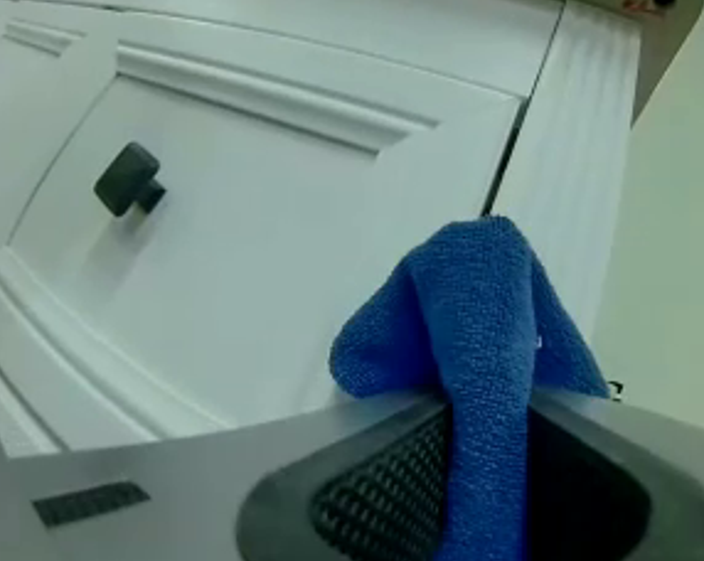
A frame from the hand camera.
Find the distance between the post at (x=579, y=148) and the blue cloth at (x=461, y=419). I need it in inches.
Around 4.7 inches.

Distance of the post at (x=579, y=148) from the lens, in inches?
Around 5.0 inches.

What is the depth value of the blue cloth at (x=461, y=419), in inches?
Around 3.6 inches.

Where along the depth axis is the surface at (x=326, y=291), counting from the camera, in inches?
Around 5.7 inches.

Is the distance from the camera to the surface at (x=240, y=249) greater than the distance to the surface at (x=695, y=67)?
No.

